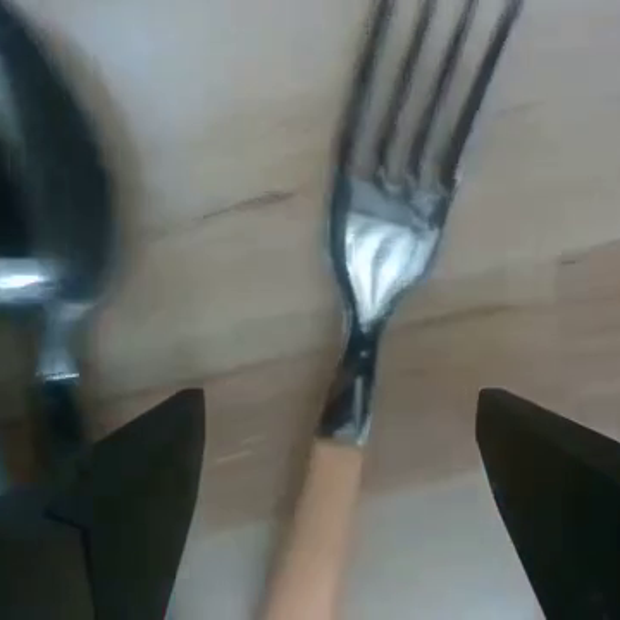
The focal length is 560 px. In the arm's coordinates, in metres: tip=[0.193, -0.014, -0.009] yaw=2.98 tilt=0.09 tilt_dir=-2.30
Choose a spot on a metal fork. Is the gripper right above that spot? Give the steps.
Metal fork: at (390, 224)
Going straight down, the gripper lands at: (337, 390)
Offset right in the picture ≈ 0.010 m
Offset up in the picture ≈ 0.034 m
Picture right, in the arm's axes = (cos(yaw), sin(yaw)) = (cos(2.98), sin(2.98)) = (-0.987, 0.161)
Picture up, in the arm's axes = (-sin(yaw), cos(yaw)) = (-0.161, -0.987)
Move = offset right * picture right + offset up * picture up = 0.010 * (-0.987, 0.161) + 0.034 * (-0.161, -0.987) = (-0.015, -0.032) m
Target = tip + move = (0.193, -0.014) + (-0.015, -0.032) = (0.178, -0.046) m
Length of the move = sqrt((-0.015)^2 + (-0.032)^2) = 0.035 m
Lined up (within 0.02 m)? 0.035 >= 0.02, so no
